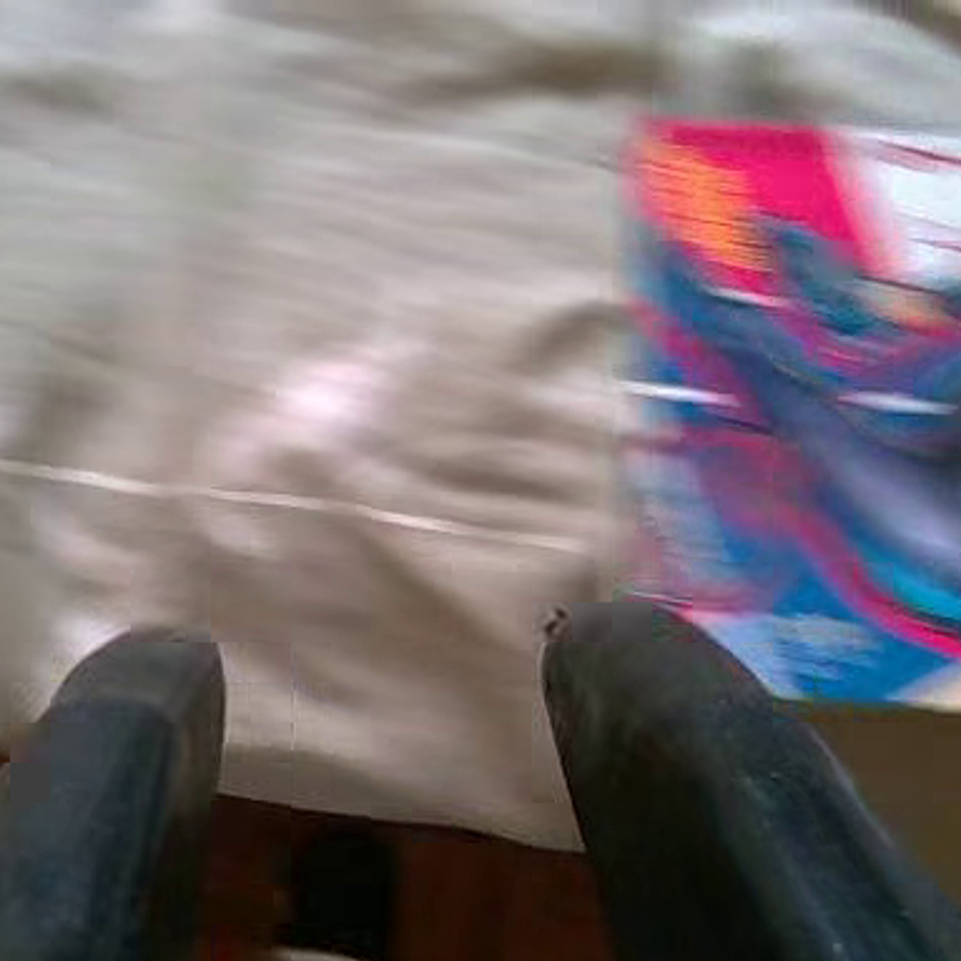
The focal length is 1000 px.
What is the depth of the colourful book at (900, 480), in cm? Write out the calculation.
Actual size ≈ 13.8 cm
Edges: (900, 134), (900, 703)
Apparent size = 703 - 134 = 569 px
Distance = focal length * actual size / apparent size = 1000 * 13.8 / 569 = 24.3 cm
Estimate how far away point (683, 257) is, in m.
0.244
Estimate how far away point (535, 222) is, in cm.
24.9
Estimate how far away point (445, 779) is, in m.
0.265
